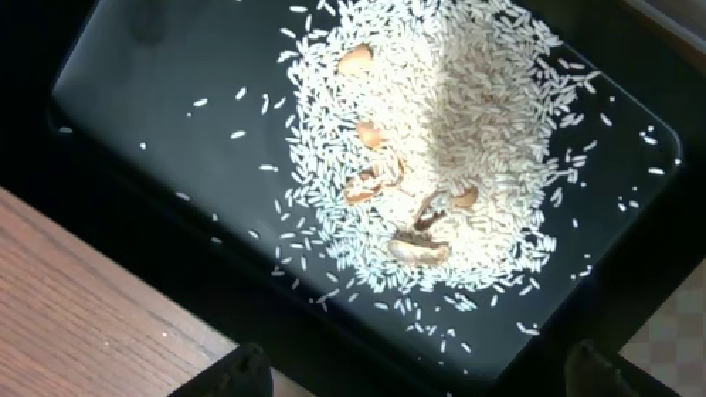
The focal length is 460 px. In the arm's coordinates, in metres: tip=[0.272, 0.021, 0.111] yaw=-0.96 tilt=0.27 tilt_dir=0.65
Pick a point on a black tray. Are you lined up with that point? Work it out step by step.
Black tray: at (107, 200)
Going straight down, the gripper lands at: (416, 232)
Error right in the image ≈ -0.136 m
Error up in the image ≈ 0.013 m
Image right, in the arm's axes = (cos(yaw), sin(yaw)) = (cos(-0.96), sin(-0.96)) = (0.574, -0.819)
Image up, in the arm's axes = (-sin(yaw), cos(yaw)) = (0.819, 0.574)
Move = error right × image right + error up × image up = -0.136 × (0.574, -0.819) + 0.013 × (0.819, 0.574) = (-0.067, 0.119) m
Goal = tip + move = (0.272, 0.021) + (-0.067, 0.119) = (0.205, 0.140) m
Distance to move = √((-0.067)² + 0.119²) = 0.137 m
Lined up (within 0.02 m)? 0.137 ≥ 0.02, so no
